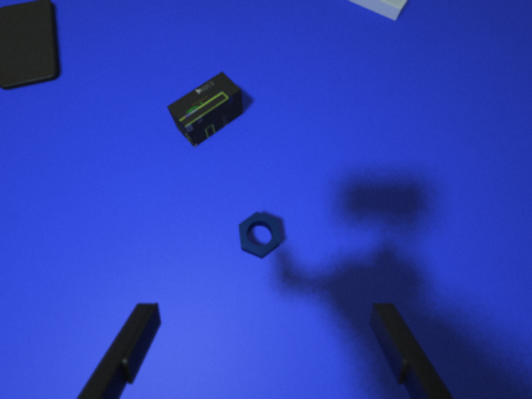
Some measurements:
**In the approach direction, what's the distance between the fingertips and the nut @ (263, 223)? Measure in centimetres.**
around 16.5 cm

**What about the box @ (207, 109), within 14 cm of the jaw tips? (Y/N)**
N

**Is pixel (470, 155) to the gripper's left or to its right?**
right

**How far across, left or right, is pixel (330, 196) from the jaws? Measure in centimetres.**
right 7.1 cm

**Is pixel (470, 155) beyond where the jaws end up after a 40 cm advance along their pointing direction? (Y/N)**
N

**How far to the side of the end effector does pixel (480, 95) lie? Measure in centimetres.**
right 28.1 cm

